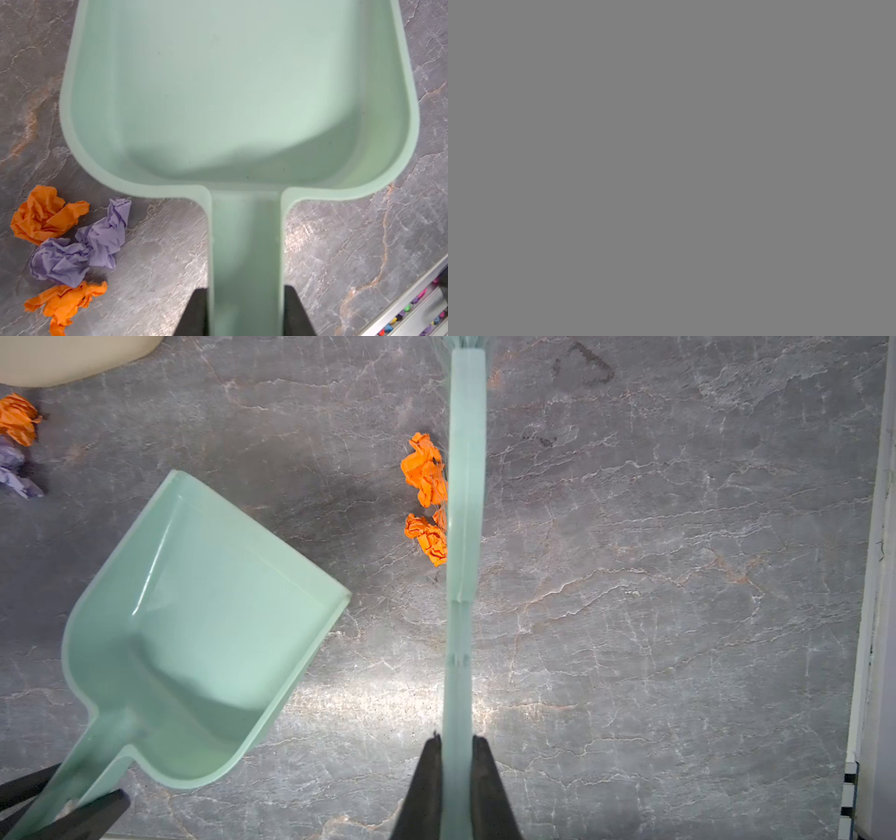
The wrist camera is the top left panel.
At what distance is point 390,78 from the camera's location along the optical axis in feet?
0.357

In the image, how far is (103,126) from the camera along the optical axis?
114 millimetres

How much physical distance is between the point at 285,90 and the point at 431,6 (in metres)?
0.279

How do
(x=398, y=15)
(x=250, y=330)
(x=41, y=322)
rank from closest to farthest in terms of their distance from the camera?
(x=250, y=330), (x=398, y=15), (x=41, y=322)

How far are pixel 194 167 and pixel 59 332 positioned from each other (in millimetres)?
146

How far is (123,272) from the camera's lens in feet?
0.634

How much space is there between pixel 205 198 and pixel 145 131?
53 mm

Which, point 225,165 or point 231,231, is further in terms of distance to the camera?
point 225,165

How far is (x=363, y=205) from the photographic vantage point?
23.5 centimetres

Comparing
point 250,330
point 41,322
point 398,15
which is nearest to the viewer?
point 250,330

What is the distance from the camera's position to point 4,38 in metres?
0.186

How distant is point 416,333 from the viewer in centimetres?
24.4

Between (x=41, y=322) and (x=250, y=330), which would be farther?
(x=41, y=322)

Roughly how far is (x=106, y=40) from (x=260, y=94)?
7.6 cm

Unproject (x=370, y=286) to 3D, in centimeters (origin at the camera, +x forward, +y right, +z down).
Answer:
(23.2, 13.6, 10.2)

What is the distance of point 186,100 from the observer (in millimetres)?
124

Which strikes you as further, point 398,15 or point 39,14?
point 39,14

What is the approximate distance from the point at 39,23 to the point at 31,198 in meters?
0.119

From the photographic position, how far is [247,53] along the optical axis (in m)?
0.126

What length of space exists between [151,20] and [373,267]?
0.258 metres

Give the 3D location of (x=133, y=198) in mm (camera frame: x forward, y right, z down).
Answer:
(197, -67, 21)

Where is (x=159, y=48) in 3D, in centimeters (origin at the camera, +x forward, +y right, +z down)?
(12.5, -3.2, -5.5)

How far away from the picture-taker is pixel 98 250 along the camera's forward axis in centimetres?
17.8
